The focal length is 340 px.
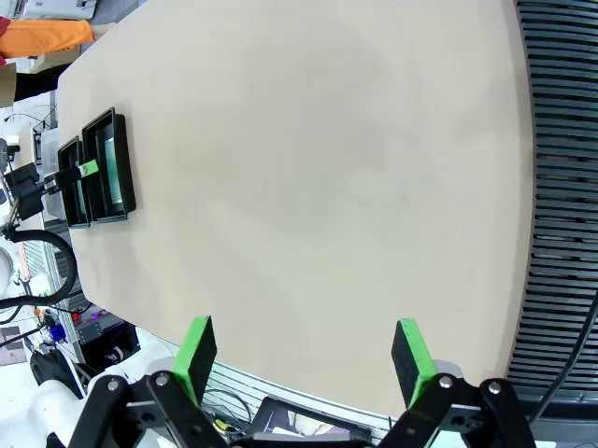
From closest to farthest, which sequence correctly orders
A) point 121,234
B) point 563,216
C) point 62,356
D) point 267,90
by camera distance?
point 563,216, point 267,90, point 121,234, point 62,356

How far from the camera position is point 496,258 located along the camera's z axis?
0.854 ft

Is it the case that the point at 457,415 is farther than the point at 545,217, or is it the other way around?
the point at 545,217

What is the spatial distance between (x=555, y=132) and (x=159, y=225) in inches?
20.35

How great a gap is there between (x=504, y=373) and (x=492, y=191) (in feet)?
0.601

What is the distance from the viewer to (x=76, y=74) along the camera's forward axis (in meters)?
0.572

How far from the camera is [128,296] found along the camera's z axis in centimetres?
61.0

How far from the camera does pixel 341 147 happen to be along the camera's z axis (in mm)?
315

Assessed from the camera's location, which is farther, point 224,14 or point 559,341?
point 224,14

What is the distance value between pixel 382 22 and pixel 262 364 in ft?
1.454

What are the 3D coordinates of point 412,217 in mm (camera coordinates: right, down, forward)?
(104, -14, 295)

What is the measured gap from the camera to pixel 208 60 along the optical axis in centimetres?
37.4

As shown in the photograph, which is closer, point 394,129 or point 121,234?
point 394,129

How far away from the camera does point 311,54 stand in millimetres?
306

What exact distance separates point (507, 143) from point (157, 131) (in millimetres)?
448

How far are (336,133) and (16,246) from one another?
2.616 meters

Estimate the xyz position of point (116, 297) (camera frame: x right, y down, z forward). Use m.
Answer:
(-0.397, 0.140, 0.646)

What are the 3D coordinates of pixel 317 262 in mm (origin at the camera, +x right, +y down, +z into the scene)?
(20, 32, 359)

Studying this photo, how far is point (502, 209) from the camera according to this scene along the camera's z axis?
249 millimetres

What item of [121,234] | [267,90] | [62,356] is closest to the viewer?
[267,90]

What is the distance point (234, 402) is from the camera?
73.8 cm

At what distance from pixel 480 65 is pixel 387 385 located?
343 mm

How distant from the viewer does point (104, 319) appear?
1.685 m
